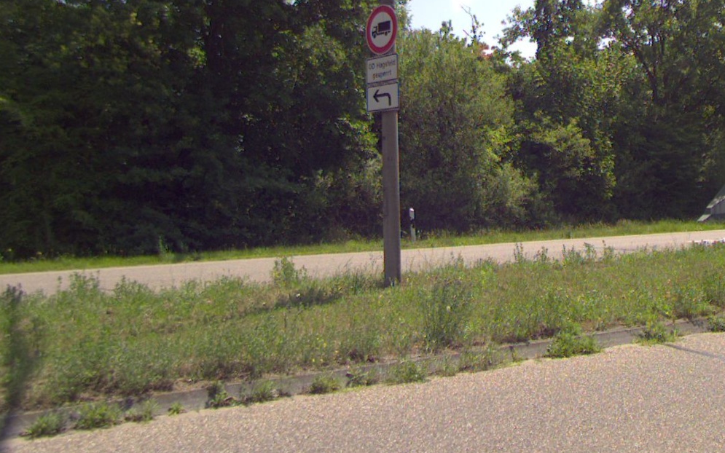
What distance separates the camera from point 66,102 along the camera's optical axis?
771 inches

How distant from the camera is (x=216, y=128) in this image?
2098 centimetres

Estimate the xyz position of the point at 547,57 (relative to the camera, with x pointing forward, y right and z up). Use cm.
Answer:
(2892, 774, 677)

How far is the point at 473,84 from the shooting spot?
87.2 ft

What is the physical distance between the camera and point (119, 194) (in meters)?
19.8

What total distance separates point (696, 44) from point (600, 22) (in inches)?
193

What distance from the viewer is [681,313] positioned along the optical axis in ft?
22.9

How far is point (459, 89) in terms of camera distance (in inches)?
1056

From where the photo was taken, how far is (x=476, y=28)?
28.8m

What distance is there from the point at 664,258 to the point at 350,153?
1341 cm

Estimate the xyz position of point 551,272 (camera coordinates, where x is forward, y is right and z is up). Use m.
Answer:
(9.29, 2.50, -0.59)

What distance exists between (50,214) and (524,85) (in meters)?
18.9

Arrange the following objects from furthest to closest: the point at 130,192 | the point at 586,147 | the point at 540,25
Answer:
the point at 540,25 > the point at 586,147 > the point at 130,192

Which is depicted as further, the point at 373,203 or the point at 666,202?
the point at 666,202

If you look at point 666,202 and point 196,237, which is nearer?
point 196,237

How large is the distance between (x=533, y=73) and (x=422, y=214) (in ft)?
29.3

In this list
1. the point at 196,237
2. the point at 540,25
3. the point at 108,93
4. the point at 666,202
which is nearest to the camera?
the point at 108,93

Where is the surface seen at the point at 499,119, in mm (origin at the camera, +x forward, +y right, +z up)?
(28598, 5602, 4198)

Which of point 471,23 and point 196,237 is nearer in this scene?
point 196,237

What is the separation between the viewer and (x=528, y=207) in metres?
26.0

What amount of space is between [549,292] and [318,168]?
16.5 meters

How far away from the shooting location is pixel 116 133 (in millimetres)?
19998

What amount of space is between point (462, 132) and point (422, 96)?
2.04 meters
